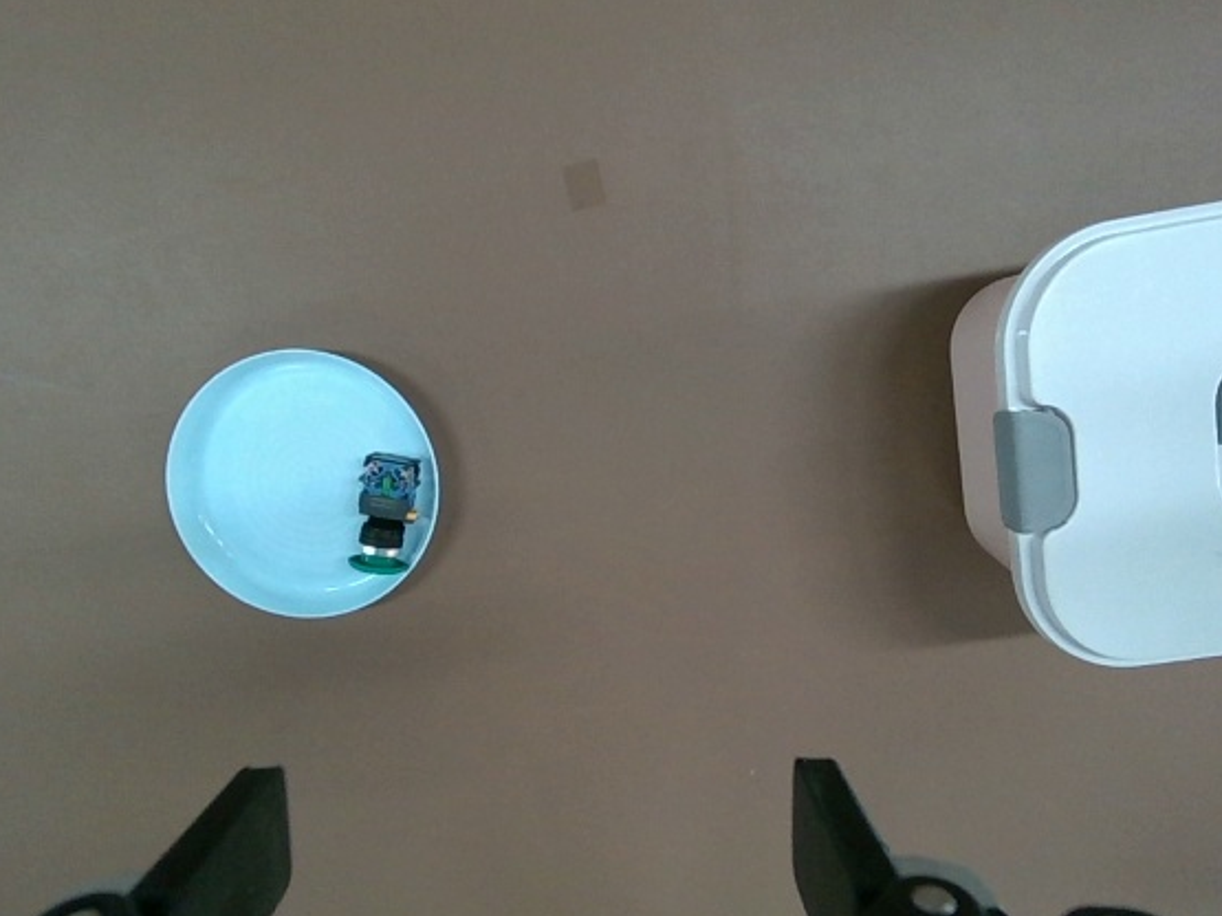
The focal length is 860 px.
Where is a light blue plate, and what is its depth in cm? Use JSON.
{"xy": [271, 443], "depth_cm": 58.5}
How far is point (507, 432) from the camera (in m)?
0.586
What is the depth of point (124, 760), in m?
0.621
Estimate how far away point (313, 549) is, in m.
0.596
